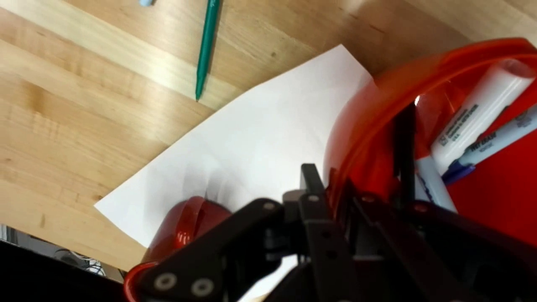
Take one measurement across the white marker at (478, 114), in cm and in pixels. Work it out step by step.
Physical span ≈ 1.6 cm
Edge pixels: (464, 100), (489, 125)
Apparent span = sqrt((489 - 464)^2 + (125 - 100)^2) = 35 px
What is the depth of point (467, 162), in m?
0.170
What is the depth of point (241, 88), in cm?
24.0
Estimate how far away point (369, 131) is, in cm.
12.3
